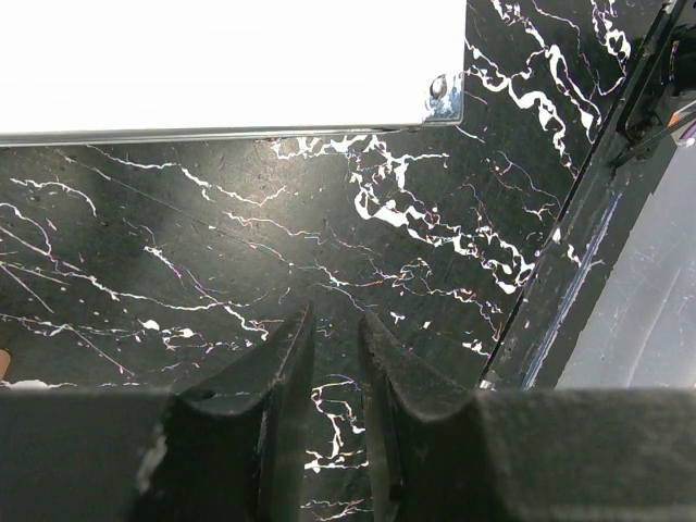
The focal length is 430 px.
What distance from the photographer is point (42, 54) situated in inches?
3.23

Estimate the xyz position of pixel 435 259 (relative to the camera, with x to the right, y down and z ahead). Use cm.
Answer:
(7.9, -0.4, 35.5)

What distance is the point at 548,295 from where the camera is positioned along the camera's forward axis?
17.38 inches

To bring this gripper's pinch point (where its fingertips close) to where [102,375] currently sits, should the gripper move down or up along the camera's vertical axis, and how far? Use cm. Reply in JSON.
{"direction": "down", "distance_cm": 4.8}

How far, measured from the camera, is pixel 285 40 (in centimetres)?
10.3

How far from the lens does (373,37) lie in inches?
4.45

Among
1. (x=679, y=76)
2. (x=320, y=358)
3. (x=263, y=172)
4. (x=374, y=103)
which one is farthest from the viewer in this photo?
(x=679, y=76)

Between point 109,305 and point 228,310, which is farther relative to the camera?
point 228,310

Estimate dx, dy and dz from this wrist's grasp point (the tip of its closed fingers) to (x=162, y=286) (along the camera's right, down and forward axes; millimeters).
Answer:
(-105, -5, 107)

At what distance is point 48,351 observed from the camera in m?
0.235

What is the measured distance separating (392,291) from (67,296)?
220 millimetres

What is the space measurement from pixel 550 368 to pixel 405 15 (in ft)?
1.504

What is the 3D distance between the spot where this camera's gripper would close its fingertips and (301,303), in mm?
158

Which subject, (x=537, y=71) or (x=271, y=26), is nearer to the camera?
(x=271, y=26)

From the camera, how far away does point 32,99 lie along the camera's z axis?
8.3 centimetres

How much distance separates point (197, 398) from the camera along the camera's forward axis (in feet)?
0.238

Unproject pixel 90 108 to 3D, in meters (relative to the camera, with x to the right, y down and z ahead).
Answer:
(-0.052, -0.032, 0.088)

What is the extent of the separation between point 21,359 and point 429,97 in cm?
24.8

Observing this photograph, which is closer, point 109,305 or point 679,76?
point 109,305

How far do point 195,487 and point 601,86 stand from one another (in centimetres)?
49.0

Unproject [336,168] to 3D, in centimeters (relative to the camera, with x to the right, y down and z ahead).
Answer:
(-0.2, -6.6, 29.3)

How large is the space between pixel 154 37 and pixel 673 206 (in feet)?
2.053

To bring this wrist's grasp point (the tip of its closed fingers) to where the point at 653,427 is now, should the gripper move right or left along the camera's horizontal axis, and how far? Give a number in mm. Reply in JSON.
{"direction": "right", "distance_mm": 25}

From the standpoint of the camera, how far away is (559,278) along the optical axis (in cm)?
44.3

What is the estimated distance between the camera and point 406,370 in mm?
90

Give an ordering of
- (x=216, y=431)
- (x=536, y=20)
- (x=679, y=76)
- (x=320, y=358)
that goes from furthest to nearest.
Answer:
(x=679, y=76)
(x=536, y=20)
(x=320, y=358)
(x=216, y=431)

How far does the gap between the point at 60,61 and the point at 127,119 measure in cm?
1.5
